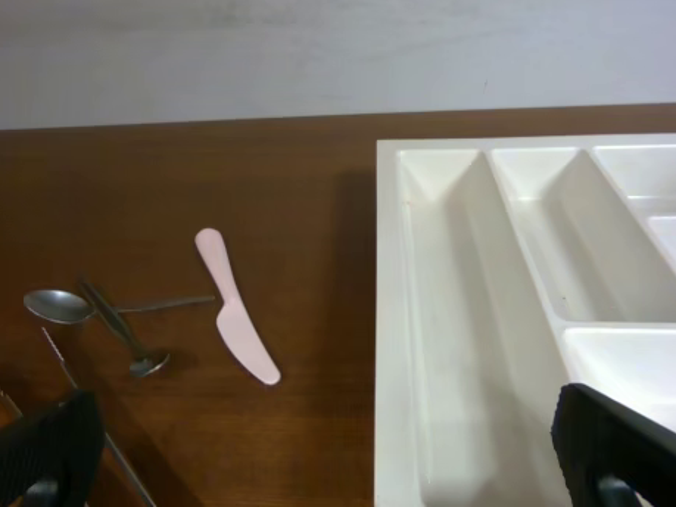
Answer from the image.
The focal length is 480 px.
Would shifting the gripper to the right, as the camera sees it, shrink its sideways misalignment with the white plastic utensil seen at (236, 329)?
=> no
Starting at the middle of the photo, does the path to the handle seen at (209, 242) head towards or away from the left border?
=> towards
